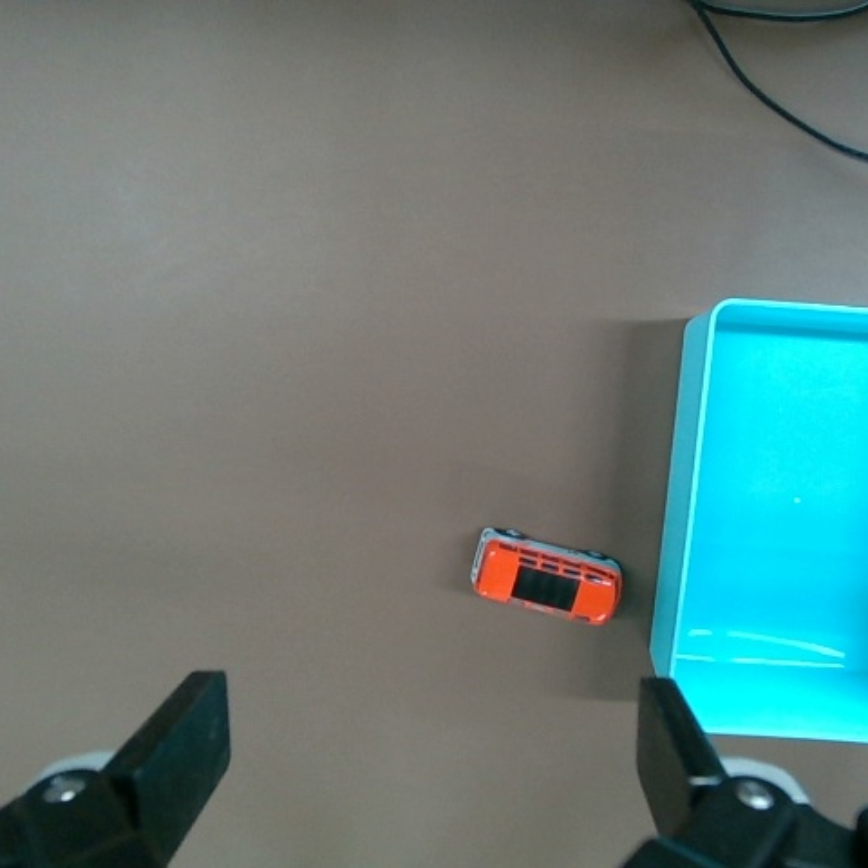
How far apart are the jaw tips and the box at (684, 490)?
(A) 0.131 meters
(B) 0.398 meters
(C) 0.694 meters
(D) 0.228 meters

(B) 0.398 meters

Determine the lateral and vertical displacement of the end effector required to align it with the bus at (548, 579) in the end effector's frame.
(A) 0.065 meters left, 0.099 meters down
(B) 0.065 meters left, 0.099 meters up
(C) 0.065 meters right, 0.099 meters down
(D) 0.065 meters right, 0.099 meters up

(C) 0.065 meters right, 0.099 meters down

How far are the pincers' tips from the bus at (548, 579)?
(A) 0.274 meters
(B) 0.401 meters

(B) 0.401 meters

